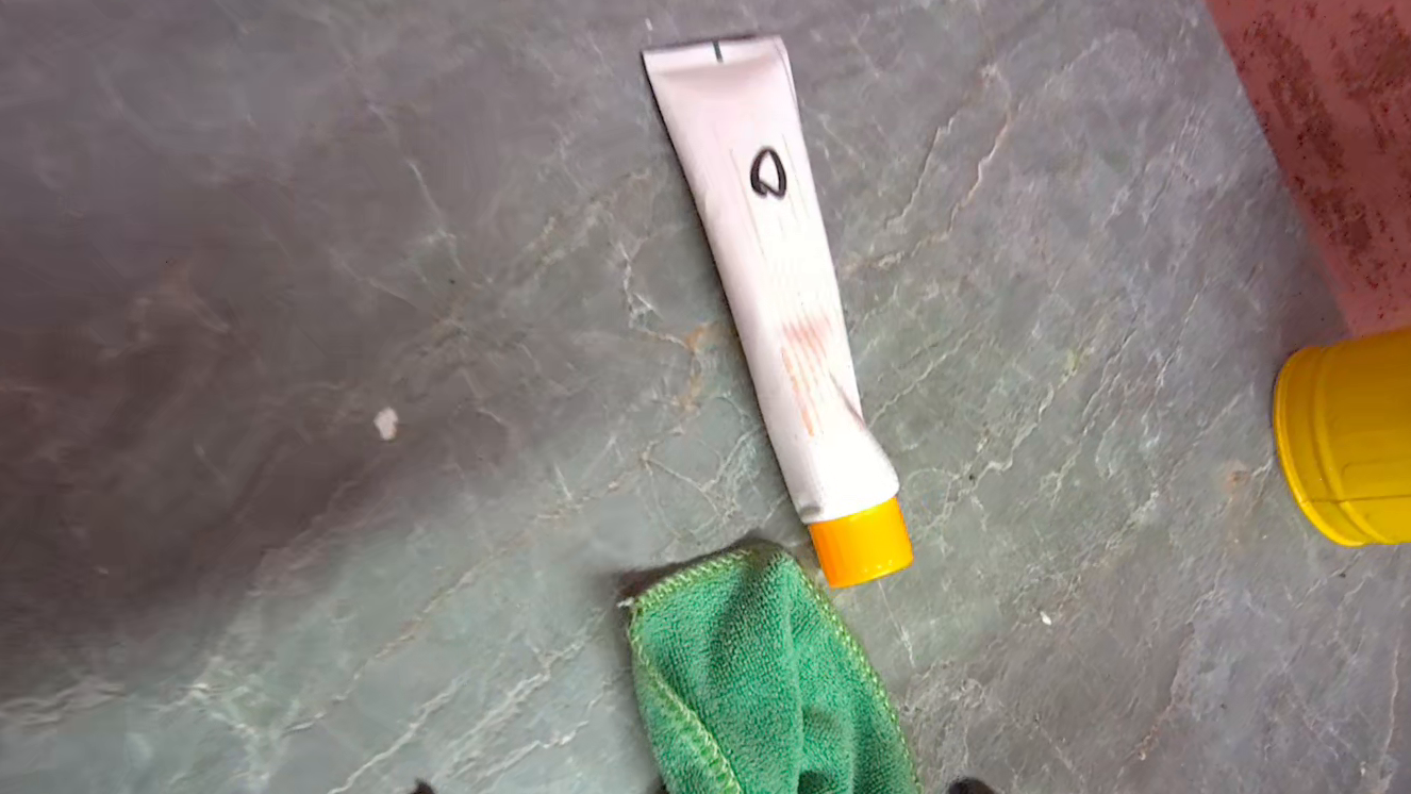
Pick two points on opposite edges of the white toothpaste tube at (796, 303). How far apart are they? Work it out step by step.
Actual size ≈ 17.2 cm
Opposite edges: (710, 43), (887, 574)
Apparent size = sqrt((887 - 710)^2 + (574 - 43)^2) = 560 px
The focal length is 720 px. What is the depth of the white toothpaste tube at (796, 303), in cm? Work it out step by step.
Distance = focal length * actual size / apparent size = 720 * 17.2 / 560 = 22.1 cm
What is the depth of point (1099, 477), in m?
0.29
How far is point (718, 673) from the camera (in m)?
0.20
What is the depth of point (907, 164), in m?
0.28
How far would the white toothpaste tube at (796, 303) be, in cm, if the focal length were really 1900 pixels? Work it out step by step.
Distance = focal length * actual size / apparent size = 1900 * 17.2 / 560 = 58.4 cm
